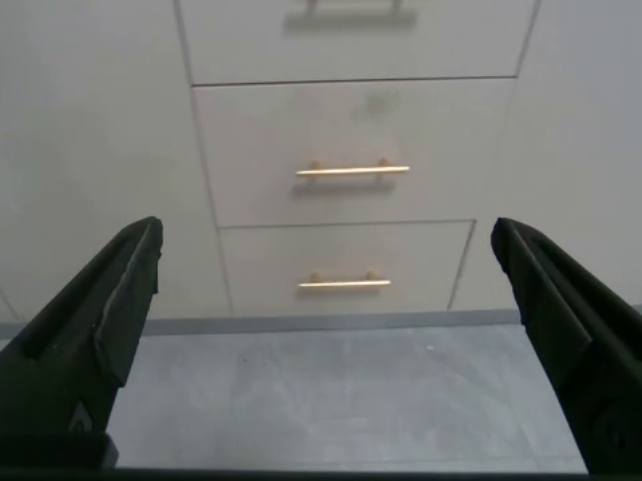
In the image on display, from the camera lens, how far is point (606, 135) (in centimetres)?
62.3

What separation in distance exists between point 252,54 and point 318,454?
1.994 ft

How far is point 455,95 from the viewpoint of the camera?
0.560 meters

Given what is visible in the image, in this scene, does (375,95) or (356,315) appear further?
(356,315)

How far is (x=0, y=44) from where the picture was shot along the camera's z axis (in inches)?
18.87

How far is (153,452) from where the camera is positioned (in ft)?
2.316

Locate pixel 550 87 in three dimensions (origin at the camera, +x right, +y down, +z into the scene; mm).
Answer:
(290, -195, 569)

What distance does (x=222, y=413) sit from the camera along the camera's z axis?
757mm

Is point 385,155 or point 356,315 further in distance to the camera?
point 356,315

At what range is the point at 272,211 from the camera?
650 millimetres

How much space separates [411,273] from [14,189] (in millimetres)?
624

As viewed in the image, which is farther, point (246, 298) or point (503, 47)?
point (246, 298)

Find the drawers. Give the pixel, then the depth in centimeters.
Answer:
(340, 147), 59.1 centimeters

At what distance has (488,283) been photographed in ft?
2.598

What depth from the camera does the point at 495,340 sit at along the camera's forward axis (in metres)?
0.918

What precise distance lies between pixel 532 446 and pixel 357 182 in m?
0.532

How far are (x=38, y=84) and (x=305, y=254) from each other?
0.430m

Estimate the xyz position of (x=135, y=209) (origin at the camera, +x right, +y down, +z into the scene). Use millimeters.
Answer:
(-275, -47, 633)
